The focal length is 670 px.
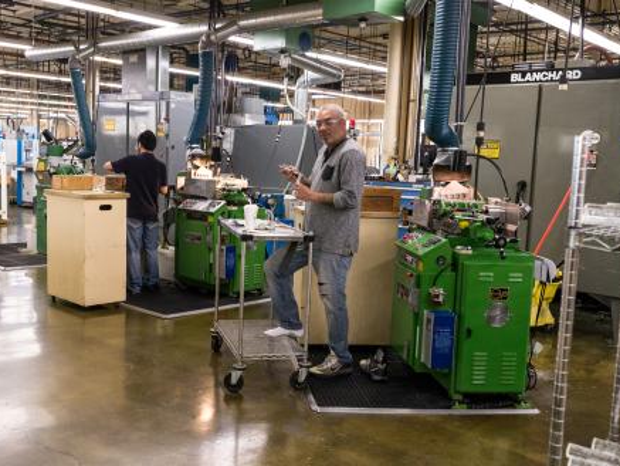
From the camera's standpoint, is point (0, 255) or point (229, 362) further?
point (0, 255)

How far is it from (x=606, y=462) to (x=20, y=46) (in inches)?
475

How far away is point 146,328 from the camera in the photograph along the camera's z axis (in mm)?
4847

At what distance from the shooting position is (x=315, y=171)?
3936 millimetres

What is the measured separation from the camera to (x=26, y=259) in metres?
7.51

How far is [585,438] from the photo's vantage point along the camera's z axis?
11.0 feet

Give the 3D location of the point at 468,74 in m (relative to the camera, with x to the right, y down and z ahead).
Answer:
(1.49, -1.49, 6.40)

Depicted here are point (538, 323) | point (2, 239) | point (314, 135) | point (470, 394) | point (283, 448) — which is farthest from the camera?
point (2, 239)

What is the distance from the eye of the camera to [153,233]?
19.7 ft

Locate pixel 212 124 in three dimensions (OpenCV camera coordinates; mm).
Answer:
(-1236, -1367, 8403)

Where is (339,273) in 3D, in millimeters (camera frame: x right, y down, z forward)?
(162, 223, 3719)

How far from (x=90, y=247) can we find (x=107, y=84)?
50.8 ft

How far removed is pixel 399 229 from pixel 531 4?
365 cm

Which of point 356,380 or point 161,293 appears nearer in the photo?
point 356,380

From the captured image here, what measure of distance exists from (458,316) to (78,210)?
10.1 ft

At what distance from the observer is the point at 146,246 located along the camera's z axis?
598 cm

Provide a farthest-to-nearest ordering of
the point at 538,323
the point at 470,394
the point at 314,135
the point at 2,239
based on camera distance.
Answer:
the point at 2,239, the point at 314,135, the point at 538,323, the point at 470,394

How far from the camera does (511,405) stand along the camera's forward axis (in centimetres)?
365

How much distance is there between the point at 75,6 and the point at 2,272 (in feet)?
11.5

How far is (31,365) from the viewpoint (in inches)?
154

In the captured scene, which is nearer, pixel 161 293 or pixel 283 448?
pixel 283 448

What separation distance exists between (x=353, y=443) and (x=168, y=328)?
2.19m

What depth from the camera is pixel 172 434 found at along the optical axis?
308 cm
